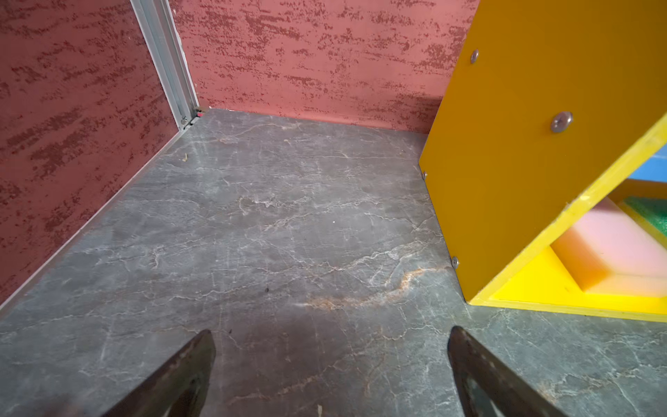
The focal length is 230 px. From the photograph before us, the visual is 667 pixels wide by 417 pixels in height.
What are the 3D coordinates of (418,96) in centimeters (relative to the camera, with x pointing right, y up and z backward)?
(14.9, 17.6, -40.0)

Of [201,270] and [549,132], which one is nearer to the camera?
[549,132]

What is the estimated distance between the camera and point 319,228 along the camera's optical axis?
247mm

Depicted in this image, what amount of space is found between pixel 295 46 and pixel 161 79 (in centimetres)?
22.2

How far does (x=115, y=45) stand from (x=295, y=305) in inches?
15.09

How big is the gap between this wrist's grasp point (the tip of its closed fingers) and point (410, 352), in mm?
113

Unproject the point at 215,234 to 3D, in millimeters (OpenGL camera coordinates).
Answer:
(-114, -25, -233)

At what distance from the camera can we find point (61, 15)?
24.2 centimetres

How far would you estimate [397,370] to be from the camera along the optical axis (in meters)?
0.167

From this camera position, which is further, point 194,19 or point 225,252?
point 194,19

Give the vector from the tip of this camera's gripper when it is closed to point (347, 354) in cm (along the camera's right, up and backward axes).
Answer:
(1.3, -5.0, -7.7)

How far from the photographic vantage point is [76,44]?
25.8 cm

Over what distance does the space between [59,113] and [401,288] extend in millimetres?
389

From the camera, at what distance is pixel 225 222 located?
0.799ft

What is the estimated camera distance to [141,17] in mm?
329

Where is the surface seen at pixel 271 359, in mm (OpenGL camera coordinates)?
(-42, -100, -165)

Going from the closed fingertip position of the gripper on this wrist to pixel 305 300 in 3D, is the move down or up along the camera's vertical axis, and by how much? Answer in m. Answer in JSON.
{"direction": "down", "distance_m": 0.022}

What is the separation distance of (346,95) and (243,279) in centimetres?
33.2

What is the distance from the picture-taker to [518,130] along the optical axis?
164 mm

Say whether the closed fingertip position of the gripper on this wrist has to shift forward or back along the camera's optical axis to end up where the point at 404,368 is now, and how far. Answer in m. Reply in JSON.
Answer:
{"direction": "forward", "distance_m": 0.074}

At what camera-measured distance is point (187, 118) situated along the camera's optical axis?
42.2 centimetres

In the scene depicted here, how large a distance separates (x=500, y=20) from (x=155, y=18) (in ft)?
1.393

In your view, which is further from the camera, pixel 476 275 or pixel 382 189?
pixel 382 189

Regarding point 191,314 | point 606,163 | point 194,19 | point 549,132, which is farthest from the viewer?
point 194,19

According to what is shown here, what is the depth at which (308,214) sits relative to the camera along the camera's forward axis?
0.261m

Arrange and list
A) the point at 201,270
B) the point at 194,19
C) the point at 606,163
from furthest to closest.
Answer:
the point at 194,19
the point at 201,270
the point at 606,163

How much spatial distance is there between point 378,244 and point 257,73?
340mm
